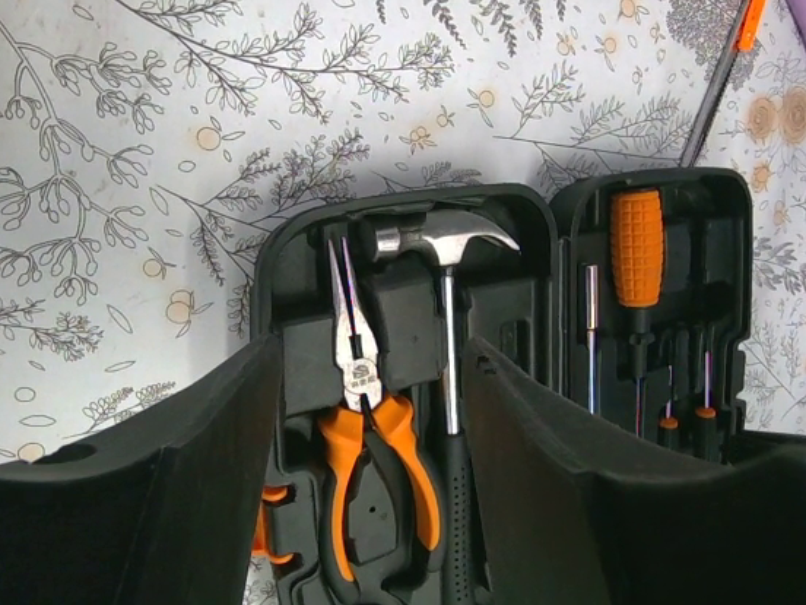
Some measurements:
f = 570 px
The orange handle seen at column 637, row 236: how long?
6.1 centimeters
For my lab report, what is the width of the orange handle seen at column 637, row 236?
2.6 centimeters
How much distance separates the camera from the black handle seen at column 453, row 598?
28.2 centimeters
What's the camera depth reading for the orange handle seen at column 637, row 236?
29.5 centimeters
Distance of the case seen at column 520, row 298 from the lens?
26.7 centimeters
